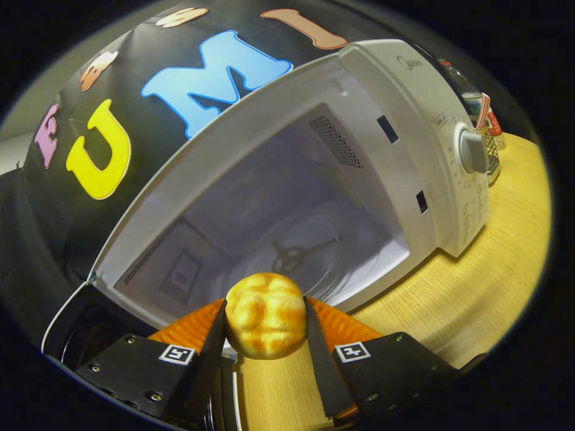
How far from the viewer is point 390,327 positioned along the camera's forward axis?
141 mm

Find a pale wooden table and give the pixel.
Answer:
[475,288]

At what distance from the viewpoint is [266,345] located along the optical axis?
90mm

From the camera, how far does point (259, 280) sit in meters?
0.13

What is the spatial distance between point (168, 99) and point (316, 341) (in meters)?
0.59

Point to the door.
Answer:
[74, 334]

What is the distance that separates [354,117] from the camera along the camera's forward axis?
10.4 cm

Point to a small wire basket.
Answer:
[493,156]

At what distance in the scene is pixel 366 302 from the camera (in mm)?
183

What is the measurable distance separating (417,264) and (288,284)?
5.64 inches

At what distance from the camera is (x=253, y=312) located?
10.1cm

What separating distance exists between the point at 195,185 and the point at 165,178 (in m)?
0.02

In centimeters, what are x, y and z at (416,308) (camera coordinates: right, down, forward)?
(13.0, 10.0, 13.9)

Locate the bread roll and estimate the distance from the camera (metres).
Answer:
(266, 324), 0.099 metres

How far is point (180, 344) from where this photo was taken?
0.209 ft

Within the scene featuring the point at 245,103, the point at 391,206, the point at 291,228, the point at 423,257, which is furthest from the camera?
the point at 291,228

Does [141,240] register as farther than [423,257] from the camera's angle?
No

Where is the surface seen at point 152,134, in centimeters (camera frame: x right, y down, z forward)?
(-34.0, -25.0, 37.8)

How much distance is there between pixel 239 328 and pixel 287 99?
0.16m

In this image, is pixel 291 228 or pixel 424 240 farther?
pixel 291 228

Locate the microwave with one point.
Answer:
(296, 197)

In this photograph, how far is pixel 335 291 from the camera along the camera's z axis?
7.12 inches

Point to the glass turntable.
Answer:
[308, 252]
